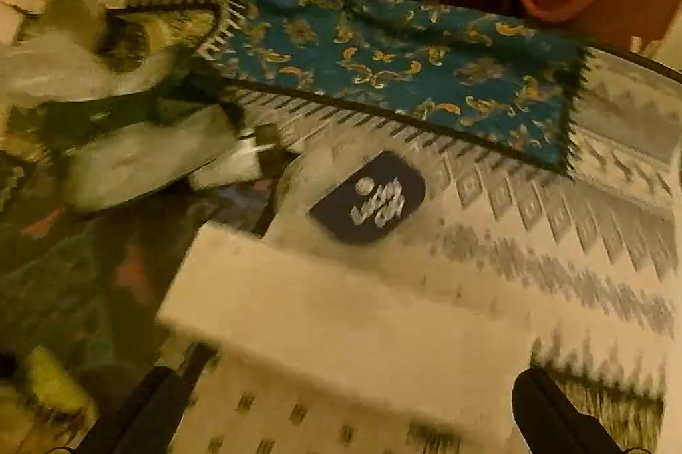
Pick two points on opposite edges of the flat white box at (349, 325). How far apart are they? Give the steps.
Actual size ≈ 4.9 cm
Opposite edges: (327, 392), (366, 278)
Apparent size = √((366 - 327)² + (392 - 278)²) = 120 px
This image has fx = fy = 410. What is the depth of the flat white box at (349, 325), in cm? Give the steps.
Distance from the camera = focal length × actual size / apparent size = 410 × 4.9 / 120 = 16.7 cm
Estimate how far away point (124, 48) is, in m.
0.264
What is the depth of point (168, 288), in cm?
18.2
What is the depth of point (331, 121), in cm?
21.7
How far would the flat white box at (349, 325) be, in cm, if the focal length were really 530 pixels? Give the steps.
Distance from the camera = focal length × actual size / apparent size = 530 × 4.9 / 120 = 21.6 cm
